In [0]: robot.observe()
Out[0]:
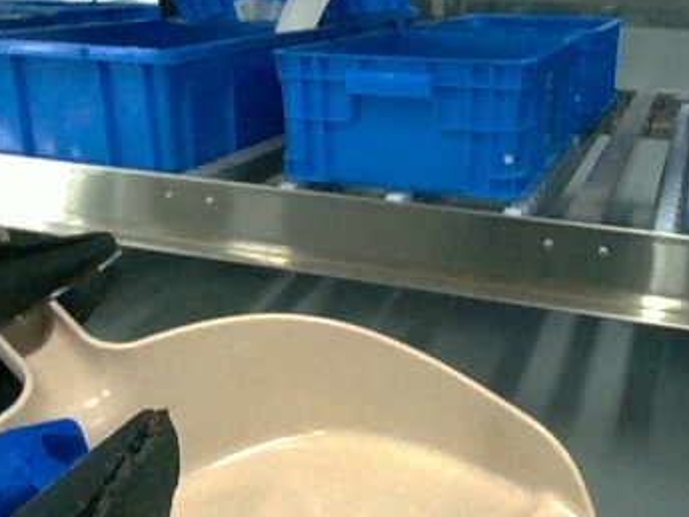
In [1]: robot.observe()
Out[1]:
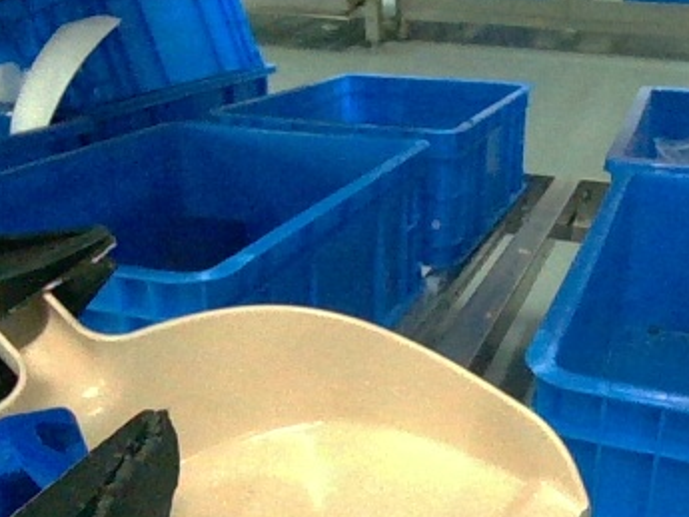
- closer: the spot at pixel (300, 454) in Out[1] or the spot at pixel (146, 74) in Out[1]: spot at pixel (300, 454) in Out[1]
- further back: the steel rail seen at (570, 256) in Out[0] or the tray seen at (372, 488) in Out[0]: steel rail
